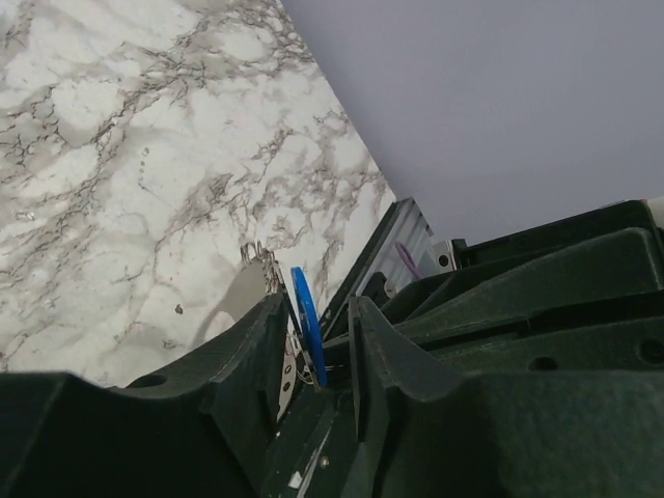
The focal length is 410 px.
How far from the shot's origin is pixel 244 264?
0.45 m

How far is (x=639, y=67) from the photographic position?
517 millimetres

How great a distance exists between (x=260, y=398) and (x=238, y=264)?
366mm

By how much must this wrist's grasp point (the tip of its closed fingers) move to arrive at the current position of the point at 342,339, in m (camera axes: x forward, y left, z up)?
(0.003, -0.010, -0.013)

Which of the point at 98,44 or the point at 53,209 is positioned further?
the point at 98,44

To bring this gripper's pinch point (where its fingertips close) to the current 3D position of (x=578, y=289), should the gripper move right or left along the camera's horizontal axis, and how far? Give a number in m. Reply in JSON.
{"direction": "right", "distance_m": 0.091}

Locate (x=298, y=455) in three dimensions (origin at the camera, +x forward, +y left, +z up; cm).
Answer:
(44.7, 4.1, -22.3)

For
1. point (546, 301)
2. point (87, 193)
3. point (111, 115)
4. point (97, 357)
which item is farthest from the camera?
point (111, 115)

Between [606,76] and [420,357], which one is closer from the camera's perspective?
[420,357]

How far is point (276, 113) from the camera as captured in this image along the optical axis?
55.3 centimetres

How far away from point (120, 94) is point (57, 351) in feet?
0.79

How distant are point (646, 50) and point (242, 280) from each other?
0.57m

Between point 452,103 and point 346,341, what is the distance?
588mm

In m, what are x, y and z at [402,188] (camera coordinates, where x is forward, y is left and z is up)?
(0.767, -0.125, 0.124)

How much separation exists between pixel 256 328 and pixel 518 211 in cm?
69.3

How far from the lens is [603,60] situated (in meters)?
0.53

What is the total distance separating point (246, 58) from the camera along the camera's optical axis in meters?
0.53

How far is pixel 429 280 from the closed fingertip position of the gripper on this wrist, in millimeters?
74

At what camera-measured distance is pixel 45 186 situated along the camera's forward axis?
32.1 cm

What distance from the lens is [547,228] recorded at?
165 millimetres

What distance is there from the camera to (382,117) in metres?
0.70

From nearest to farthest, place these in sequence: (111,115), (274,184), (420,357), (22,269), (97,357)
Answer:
(420,357) < (22,269) < (97,357) < (111,115) < (274,184)

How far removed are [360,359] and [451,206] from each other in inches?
27.73

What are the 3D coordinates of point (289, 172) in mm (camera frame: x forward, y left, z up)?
(545, 61, 109)

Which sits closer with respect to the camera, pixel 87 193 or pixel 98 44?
pixel 87 193

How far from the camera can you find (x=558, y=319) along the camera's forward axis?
5.65 inches

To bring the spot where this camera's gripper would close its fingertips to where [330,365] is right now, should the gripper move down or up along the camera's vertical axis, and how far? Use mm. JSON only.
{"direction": "down", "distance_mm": 23}
